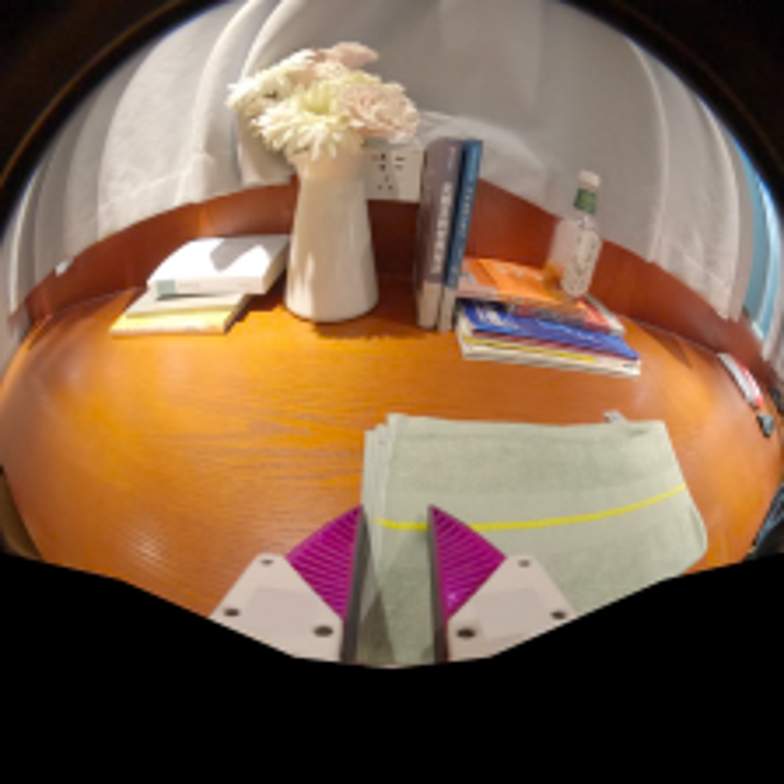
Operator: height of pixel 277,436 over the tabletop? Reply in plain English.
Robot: Pixel 277,436 is 0.0 cm above the tabletop.
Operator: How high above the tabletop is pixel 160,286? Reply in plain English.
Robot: Relative to the tabletop, the height of pixel 160,286 is 5.4 cm.
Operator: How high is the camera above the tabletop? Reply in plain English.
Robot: The camera is 20.3 cm above the tabletop.
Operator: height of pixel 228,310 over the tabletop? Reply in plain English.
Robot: Pixel 228,310 is 2.0 cm above the tabletop.
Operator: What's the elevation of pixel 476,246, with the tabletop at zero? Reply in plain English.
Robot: Pixel 476,246 is 7.0 cm above the tabletop.
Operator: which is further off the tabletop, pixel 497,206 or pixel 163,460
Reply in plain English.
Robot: The one that's higher is pixel 497,206.
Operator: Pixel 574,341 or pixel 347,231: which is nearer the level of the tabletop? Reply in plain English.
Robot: Of pixel 574,341 and pixel 347,231, pixel 574,341 is lower.
